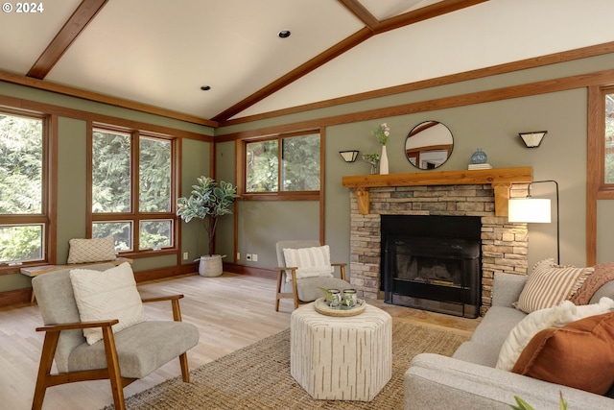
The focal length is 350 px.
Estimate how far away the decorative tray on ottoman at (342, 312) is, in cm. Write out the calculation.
Endpoints: (313, 306), (366, 308)
Physical size ≈ 37.2 cm
Size in pixels = √((366 - 313)² + (308 - 306)²) = 53 px
Depth = focal length · physical size / size in pixels = 350 · 37.2 / 53 = 245.7 cm
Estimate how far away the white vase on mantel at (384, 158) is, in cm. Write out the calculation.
Endpoints: (384, 145), (384, 174)
Physical size ≈ 38.7 cm
Size in pixels = 174 - 145 = 29 px
Depth = focal length · physical size / size in pixels = 350 · 38.7 / 29 = 467.1 cm
